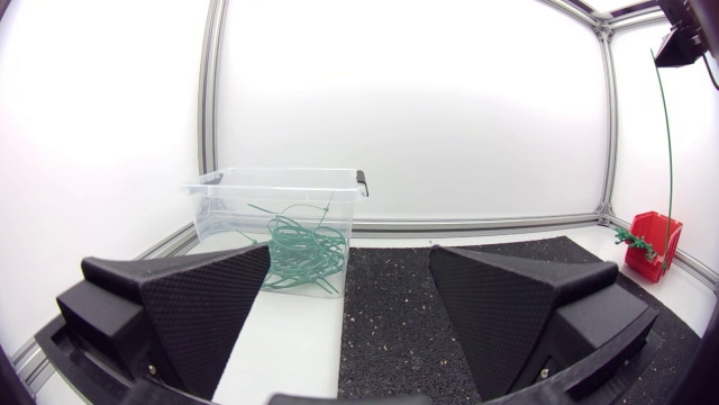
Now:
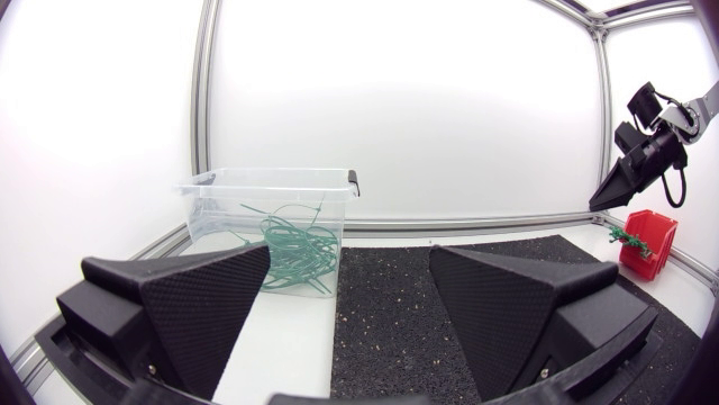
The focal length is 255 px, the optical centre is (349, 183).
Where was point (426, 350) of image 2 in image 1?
[433, 350]
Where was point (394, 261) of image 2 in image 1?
[402, 262]
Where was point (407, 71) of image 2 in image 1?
[414, 71]
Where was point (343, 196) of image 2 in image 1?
[351, 196]
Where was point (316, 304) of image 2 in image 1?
[323, 304]
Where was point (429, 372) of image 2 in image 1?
[436, 373]
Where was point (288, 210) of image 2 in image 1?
[295, 210]
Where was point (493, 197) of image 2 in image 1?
[500, 198]
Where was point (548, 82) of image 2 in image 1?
[554, 83]
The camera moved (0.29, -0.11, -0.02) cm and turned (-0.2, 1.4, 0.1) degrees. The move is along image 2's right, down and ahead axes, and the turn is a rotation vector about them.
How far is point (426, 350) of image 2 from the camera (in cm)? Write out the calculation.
Same point in image 1: (433, 350)
Lens distortion: too large to triangulate
Depth by eye ≈ 23.8 cm
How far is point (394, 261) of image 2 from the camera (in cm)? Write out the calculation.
Same point in image 1: (402, 262)
Lens distortion: small
Corrected for the turn = (402, 262) rotated by (0.2, -1.4, -0.1) degrees = (396, 261)
Shift in x = 396 - 394 = 2 px, too small to triangulate
Depth by eye ≈ 45.8 cm
